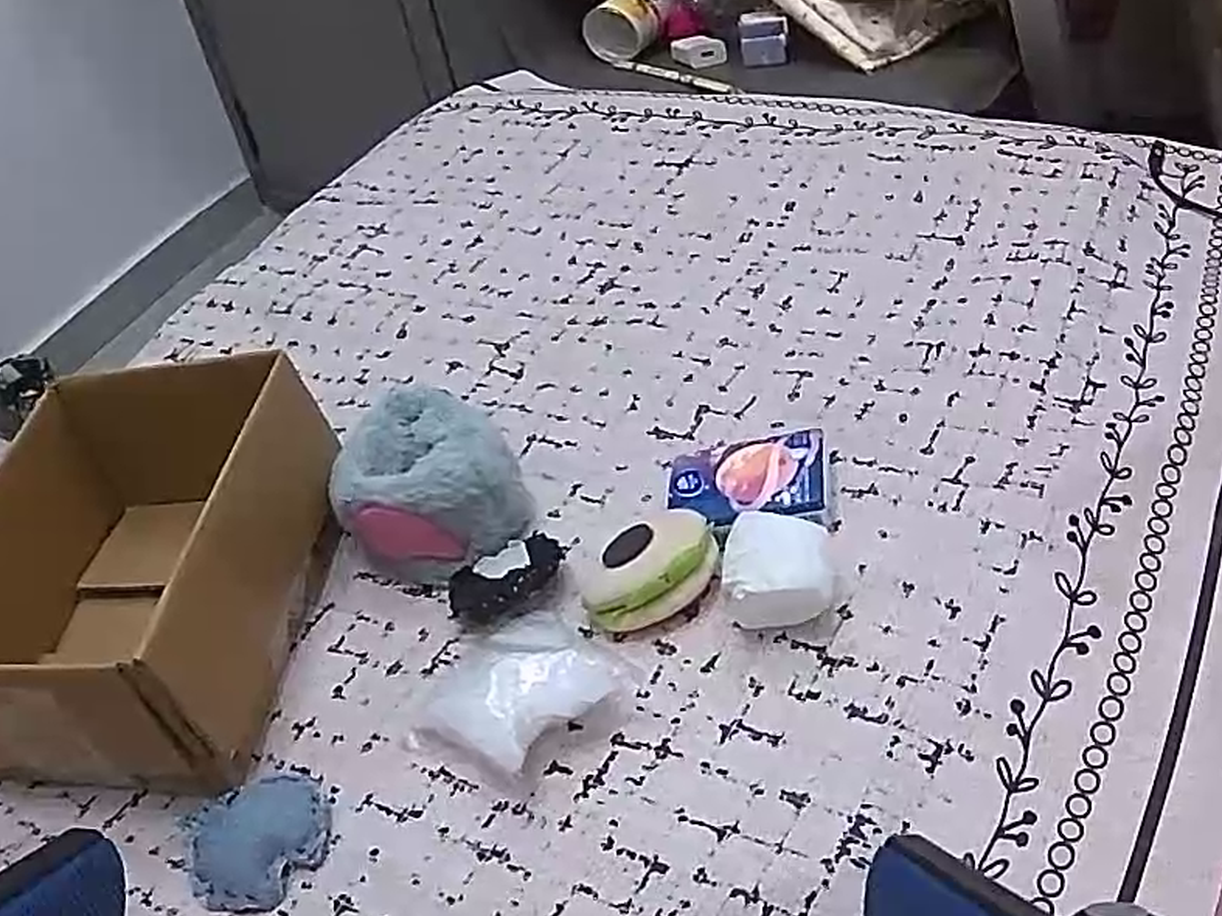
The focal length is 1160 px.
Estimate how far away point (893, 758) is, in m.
0.405
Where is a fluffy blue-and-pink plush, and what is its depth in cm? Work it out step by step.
Position in the image: (430, 477)
Edges: (378, 397), (468, 563)
Size in pixels = sqrt((468 - 378)**2 + (563 - 397)**2) = 189 px
Physical size ~ 9.1 cm
Distance = focal length * physical size / size in pixels = 1160 * 9.1 / 189 = 55.9 cm
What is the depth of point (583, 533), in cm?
53.9
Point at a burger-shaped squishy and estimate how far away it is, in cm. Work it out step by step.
Position in the image: (649, 573)
Edges: (584, 610), (715, 535)
Size in pixels = sqrt((715 - 584)**2 + (610 - 535)**2) = 151 px
Physical size ~ 6.1 cm
Distance = focal length * physical size / size in pixels = 1160 * 6.1 / 151 = 46.9 cm
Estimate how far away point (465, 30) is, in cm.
153.4
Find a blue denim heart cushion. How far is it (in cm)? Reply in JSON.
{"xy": [258, 842], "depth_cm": 44.6}
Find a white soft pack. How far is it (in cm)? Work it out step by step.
Position in the image: (780, 569)
Edges: (780, 514), (780, 631)
Size in pixels = 631 - 514 = 117 px
Physical size ~ 4.6 cm
Distance = focal length * physical size / size in pixels = 1160 * 4.6 / 117 = 45.6 cm
